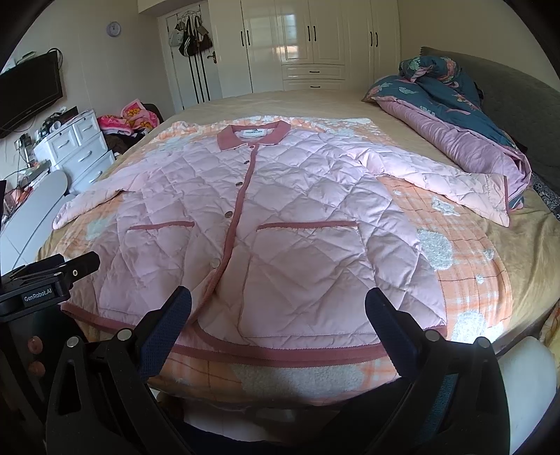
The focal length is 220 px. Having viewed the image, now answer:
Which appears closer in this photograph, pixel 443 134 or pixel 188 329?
pixel 188 329

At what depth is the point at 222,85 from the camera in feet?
7.326

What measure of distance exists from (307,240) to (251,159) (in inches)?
11.97

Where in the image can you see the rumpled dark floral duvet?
[455,102]

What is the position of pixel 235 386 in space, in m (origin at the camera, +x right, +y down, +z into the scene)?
(-0.050, 0.180, 0.195)

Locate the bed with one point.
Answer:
(525,224)

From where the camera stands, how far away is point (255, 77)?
7.133 feet

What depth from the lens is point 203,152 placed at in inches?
21.95

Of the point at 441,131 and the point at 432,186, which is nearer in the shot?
the point at 432,186

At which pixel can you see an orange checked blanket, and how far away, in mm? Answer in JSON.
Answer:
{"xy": [455, 280], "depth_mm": 220}

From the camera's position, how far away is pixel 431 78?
769mm

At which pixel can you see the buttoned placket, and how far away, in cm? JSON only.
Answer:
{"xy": [235, 217], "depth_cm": 33.1}

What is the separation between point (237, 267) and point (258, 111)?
994 mm

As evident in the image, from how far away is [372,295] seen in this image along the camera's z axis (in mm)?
96

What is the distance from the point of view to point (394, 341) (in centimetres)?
7.0

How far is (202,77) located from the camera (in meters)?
2.497

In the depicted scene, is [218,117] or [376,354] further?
[218,117]

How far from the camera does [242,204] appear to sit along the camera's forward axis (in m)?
0.358

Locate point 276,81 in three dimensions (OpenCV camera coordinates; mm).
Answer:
(-31, -1853, 2210)

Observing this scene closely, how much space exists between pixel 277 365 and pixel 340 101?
139.3cm

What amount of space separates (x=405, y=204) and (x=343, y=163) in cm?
15.0
